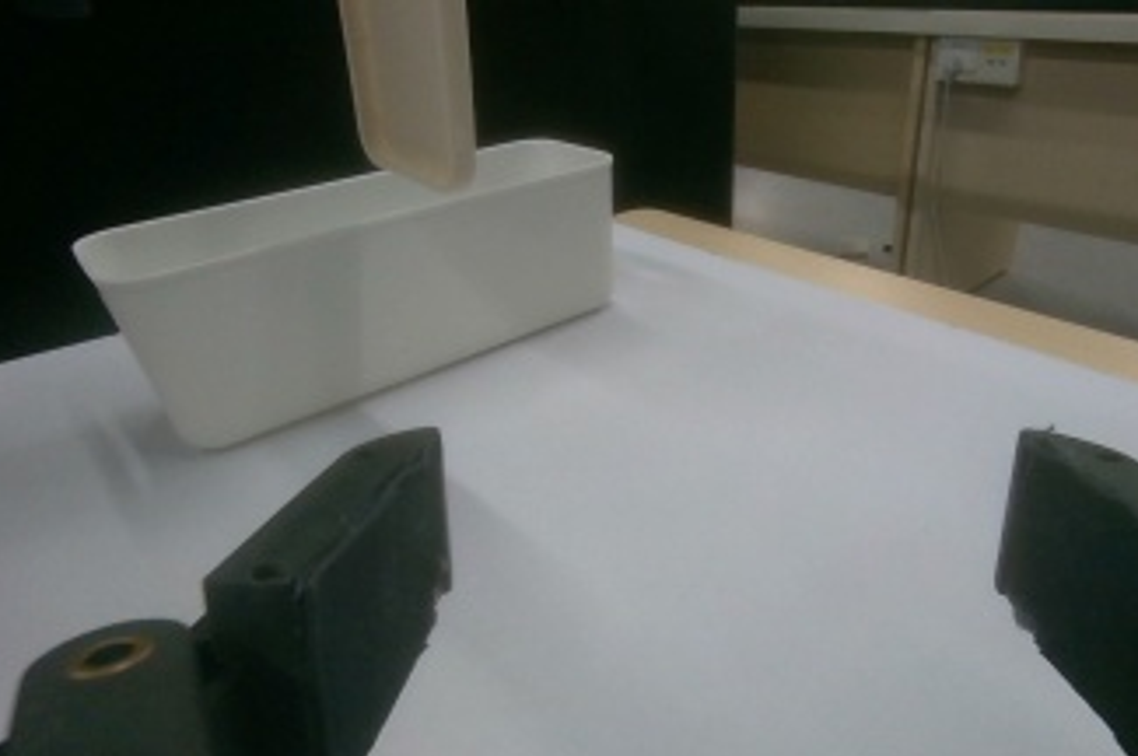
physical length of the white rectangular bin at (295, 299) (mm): 256
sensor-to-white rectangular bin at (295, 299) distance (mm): 363
